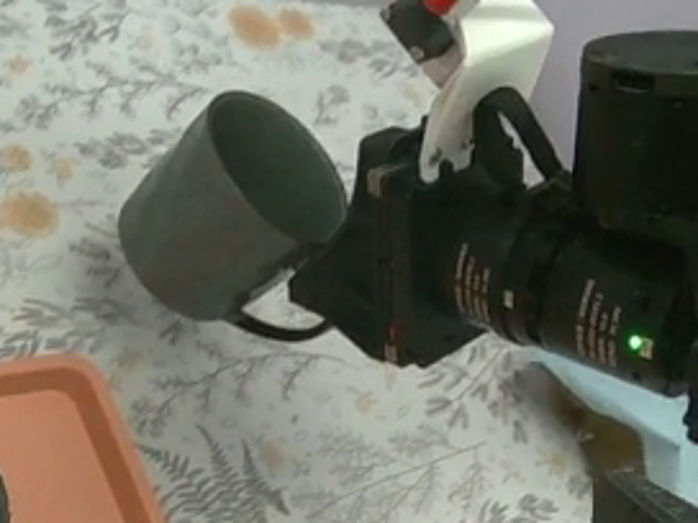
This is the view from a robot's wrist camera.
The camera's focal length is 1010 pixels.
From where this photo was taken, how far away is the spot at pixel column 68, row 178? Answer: Approximately 59.1 centimetres.
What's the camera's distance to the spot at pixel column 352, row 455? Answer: Close to 59.3 centimetres.
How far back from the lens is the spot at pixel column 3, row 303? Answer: It's about 52.6 centimetres away.
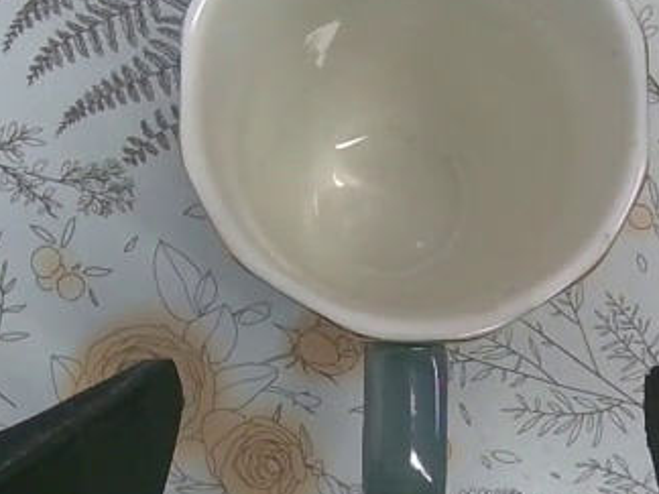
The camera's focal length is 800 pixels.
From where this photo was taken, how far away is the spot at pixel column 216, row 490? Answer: Approximately 23.8 centimetres.
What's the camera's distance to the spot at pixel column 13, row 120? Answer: Close to 25.4 centimetres.
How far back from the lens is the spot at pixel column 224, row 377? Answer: It's about 24.2 centimetres away.
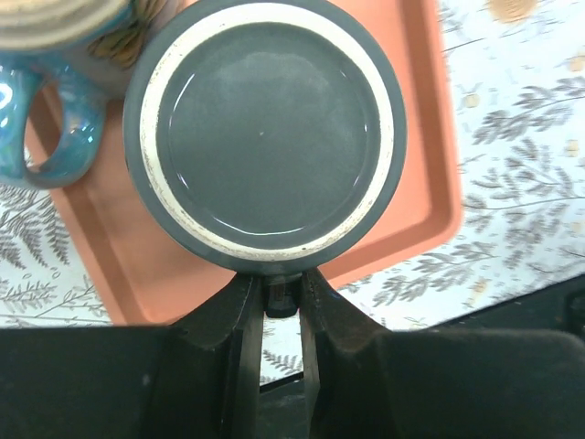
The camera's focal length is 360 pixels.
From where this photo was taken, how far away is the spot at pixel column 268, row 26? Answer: Approximately 9.2 centimetres.
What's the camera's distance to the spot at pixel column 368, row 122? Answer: Close to 10.1 centimetres.
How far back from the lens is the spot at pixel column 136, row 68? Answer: It's about 9.4 centimetres away.
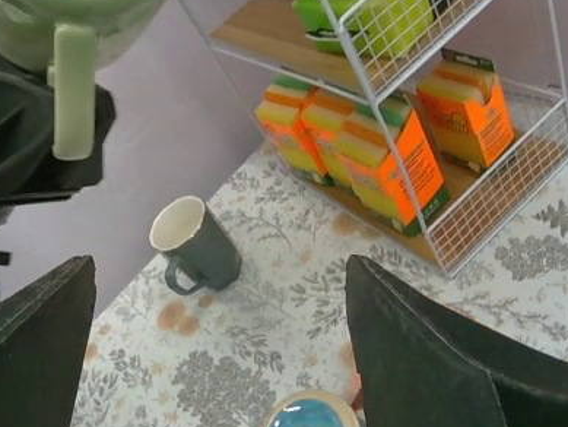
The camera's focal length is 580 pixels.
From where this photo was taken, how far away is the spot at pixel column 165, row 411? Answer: Approximately 67.2 centimetres.
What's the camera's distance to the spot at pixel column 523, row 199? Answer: Close to 62.9 centimetres.
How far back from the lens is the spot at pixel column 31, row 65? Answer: It's about 23.8 centimetres away.
